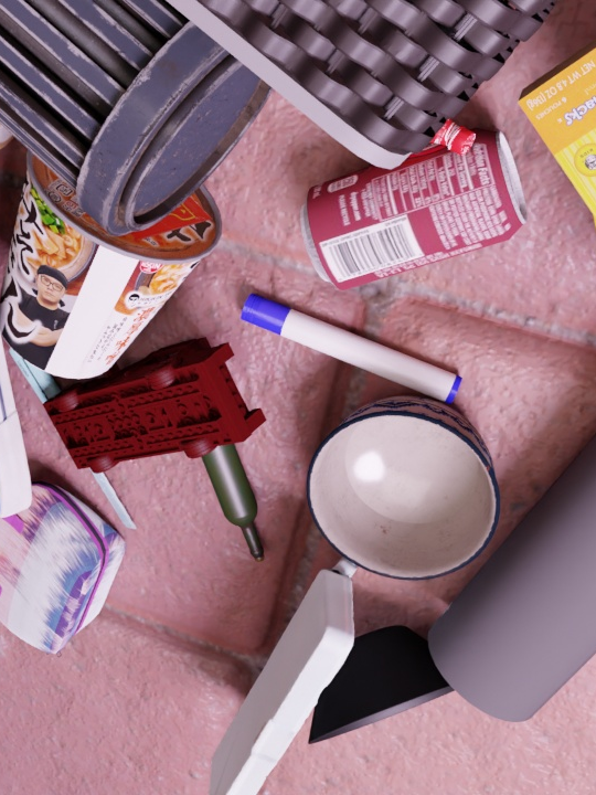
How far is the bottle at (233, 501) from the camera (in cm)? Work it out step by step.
Edges: (215, 447), (260, 560)
Physical size: about 8.5 cm
Size in pixels = sqrt((260 - 215)^2 + (560 - 447)^2) = 122 px
Focal length: about 1010 px
Distance from the camera = focal length * physical size / size in pixels = 1010 * 8.5 / 122 = 70.4 cm
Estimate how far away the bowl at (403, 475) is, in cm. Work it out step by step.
Edges: (306, 484), (498, 485)
Physical size: about 12.1 cm
Size in pixels = sqrt((498 - 306)^2 + (485 - 484)^2) = 192 px
Distance from the camera = focal length * physical size / size in pixels = 1010 * 12.1 / 192 = 63.7 cm
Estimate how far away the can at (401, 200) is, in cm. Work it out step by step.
Edges: (305, 243), (519, 176)
Physical size: about 12.6 cm
Size in pixels = sqrt((519 - 305)^2 + (243 - 176)^2) = 224 px
Distance from the camera = focal length * physical size / size in pixels = 1010 * 12.6 / 224 = 56.8 cm
